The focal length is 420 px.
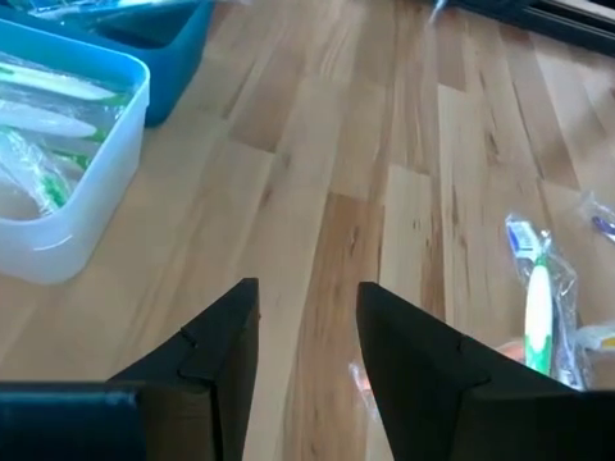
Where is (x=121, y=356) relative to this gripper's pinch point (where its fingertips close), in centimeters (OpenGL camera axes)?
(-9.5, -4.4, -9.2)

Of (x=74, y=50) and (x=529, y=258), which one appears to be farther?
(x=529, y=258)

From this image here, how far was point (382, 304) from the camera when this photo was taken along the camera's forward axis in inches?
3.60

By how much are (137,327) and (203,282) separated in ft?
0.145

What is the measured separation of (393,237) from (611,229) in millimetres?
204

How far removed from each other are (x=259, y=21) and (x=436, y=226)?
0.284 metres

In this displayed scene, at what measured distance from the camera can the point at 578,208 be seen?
0.378 meters

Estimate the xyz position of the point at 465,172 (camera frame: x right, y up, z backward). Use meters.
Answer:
(0.135, 0.050, -0.368)

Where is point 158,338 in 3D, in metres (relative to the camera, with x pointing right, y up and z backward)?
(-0.079, -0.057, -0.212)

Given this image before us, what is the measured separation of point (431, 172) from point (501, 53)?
11.09 inches

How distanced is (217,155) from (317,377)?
0.171 meters

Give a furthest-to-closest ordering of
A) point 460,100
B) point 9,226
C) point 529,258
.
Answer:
point 460,100 > point 529,258 > point 9,226

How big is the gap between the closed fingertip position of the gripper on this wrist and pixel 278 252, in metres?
0.157

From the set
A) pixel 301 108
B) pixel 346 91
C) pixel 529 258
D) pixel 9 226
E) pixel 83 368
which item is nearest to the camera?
pixel 9 226

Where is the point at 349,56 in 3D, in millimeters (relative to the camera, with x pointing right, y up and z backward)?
(42, 179, -434)

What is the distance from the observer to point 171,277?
235mm

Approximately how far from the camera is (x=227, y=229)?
0.266 m

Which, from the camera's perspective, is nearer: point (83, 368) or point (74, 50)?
point (83, 368)

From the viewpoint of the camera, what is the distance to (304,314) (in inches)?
9.63

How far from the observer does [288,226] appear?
28.1 cm

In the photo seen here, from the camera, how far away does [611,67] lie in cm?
59.3

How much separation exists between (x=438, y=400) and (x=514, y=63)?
56.3 cm

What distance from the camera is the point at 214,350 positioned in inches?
2.63

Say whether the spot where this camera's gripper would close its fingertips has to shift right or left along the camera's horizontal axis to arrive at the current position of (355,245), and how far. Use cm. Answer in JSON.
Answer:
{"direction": "right", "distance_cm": 3.1}

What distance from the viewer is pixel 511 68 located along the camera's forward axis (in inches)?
20.27

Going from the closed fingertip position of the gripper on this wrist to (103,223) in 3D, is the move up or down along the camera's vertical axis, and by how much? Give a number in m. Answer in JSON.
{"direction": "up", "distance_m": 0.024}
